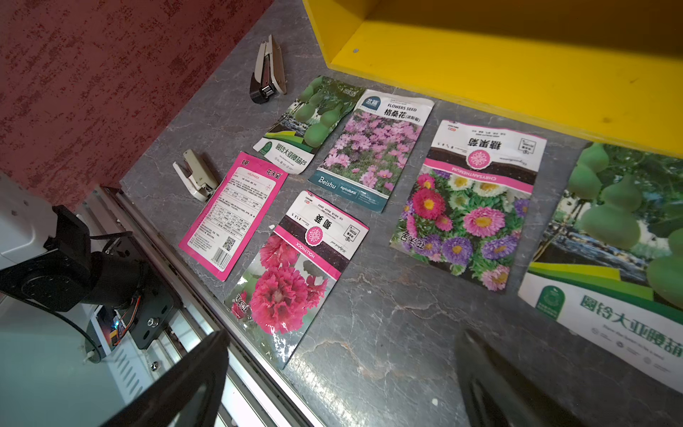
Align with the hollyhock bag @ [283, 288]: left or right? Left
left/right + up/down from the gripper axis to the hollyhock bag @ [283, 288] Left by 6.7 centimetres, down by 12.3 centimetres
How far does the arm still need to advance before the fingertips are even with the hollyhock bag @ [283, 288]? 15.8 centimetres
